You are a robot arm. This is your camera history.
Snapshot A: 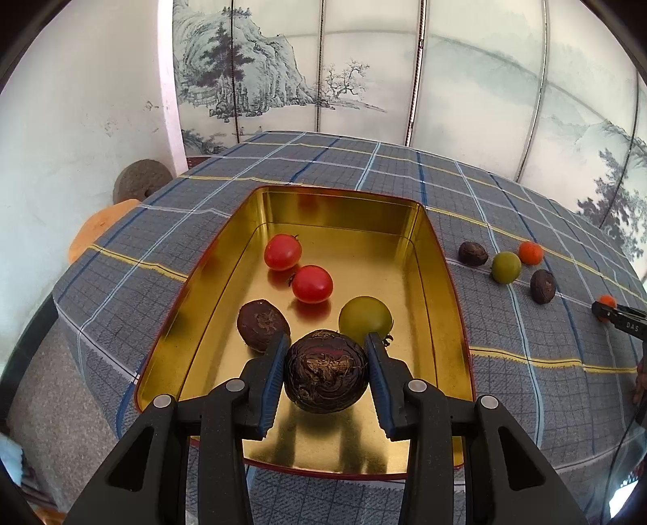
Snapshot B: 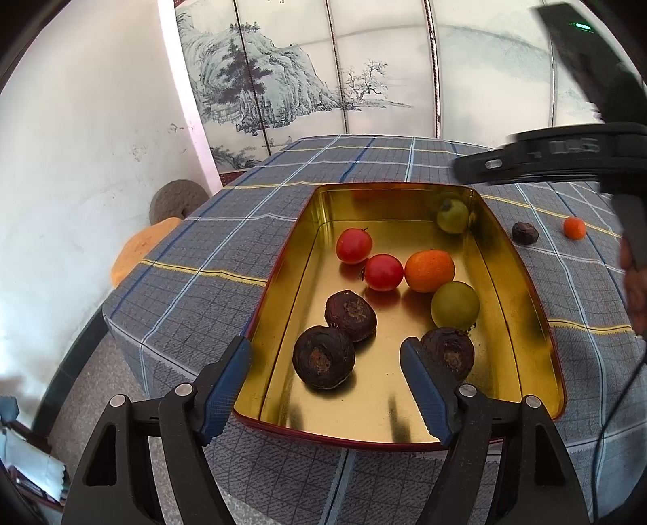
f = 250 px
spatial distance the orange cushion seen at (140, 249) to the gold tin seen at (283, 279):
792 mm
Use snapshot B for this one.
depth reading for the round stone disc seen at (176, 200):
1320 mm
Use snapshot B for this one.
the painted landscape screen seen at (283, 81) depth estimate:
998 mm
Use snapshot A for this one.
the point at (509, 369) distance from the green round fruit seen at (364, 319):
139 mm
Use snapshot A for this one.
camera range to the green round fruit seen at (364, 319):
156 mm
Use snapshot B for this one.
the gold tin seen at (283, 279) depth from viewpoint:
181 mm
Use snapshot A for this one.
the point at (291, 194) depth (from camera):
250 mm
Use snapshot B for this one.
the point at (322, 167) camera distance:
440 mm
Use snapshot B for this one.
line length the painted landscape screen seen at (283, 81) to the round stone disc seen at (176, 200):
956 mm
